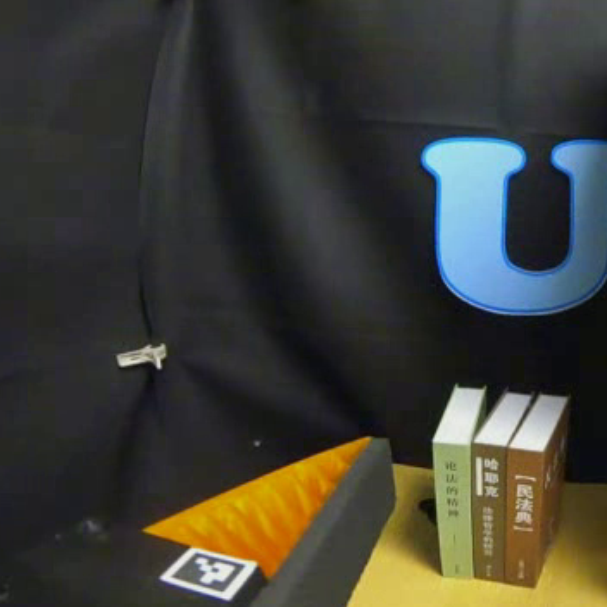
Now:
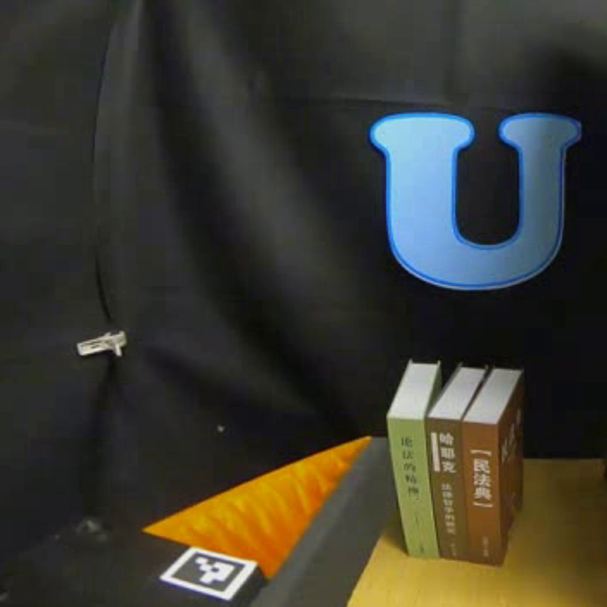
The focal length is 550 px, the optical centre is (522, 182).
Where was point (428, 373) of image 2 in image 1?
[474, 397]
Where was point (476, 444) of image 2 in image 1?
[521, 469]
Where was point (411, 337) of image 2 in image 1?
[459, 361]
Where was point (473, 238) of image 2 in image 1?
[522, 264]
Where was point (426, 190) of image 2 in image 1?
[477, 214]
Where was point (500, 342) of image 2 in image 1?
[549, 369]
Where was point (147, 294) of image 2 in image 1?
[190, 308]
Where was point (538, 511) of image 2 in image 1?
[576, 534]
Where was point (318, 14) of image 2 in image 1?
[368, 34]
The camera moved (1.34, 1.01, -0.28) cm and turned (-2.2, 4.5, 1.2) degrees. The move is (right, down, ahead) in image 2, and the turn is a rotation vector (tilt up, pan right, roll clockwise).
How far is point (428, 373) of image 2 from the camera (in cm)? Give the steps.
Same point in image 1: (474, 397)
Lens distortion: too large to triangulate
Estimated depth ≈ 61.8 cm
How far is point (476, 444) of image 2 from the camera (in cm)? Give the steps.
Same point in image 1: (521, 469)
Lens distortion: too large to triangulate
Estimated depth ≈ 48.6 cm
